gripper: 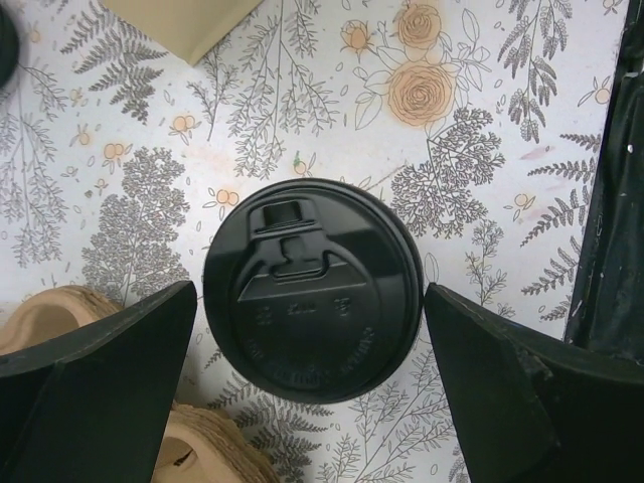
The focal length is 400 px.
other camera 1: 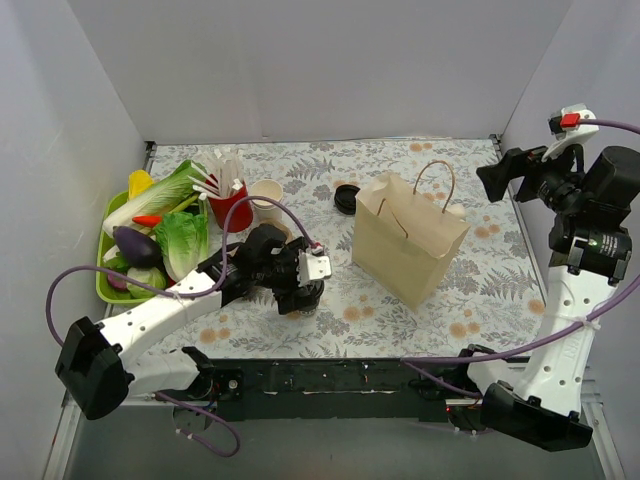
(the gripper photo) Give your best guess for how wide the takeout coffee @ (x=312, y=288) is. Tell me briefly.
8.4 cm or so.
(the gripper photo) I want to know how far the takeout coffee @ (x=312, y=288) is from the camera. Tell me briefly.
Approximately 14.7 cm.
